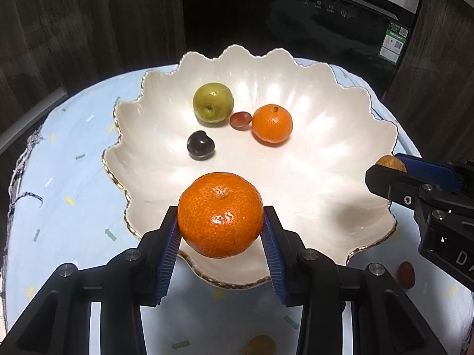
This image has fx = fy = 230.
In image pixels, stepping by dx = x of the brown fruit @ (390, 162) minus x of the small red fruit @ (240, 120) moves you which way, left or right?
[A] left
[B] right
Answer:
[B] right
If x runs from the photo's left edge rightward, is the brown fruit @ (390, 162)'s x minus the small yellow-orange fruit @ (260, 348)'s x negative?
[A] yes
[B] no
Answer:
[B] no
With pixel rows counted downward from the top edge, which has the larger row number, the dark plum @ (200, 144) or the large orange @ (220, 214)?
[A] the large orange
[B] the dark plum
Answer:
[A] the large orange
Comparing closeness to the camera, which of these claims is a mistake: the brown fruit @ (390, 162) is nearer or the green fruit @ (213, 102) is nearer?
[A] the green fruit is nearer
[B] the brown fruit is nearer
Answer:
[A] the green fruit is nearer
